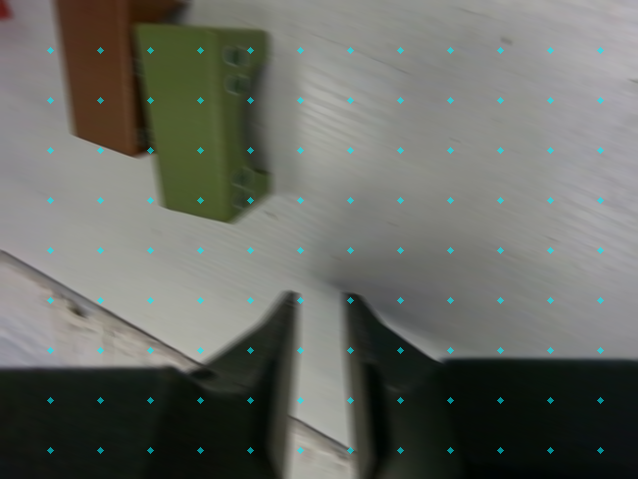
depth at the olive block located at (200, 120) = 4.8 inches
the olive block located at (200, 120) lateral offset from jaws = left by 1.5 inches
